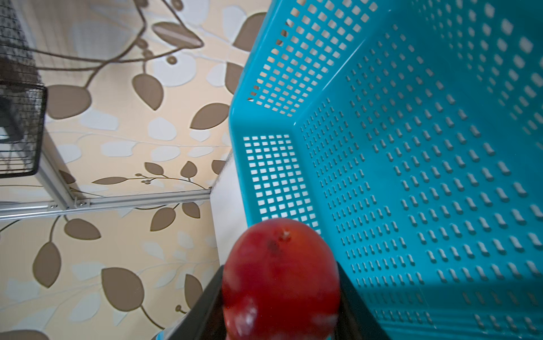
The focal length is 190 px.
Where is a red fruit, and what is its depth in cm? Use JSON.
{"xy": [281, 274], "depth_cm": 6.6}
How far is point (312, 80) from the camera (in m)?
0.260
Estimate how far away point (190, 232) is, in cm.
75.0
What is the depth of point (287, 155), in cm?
30.2
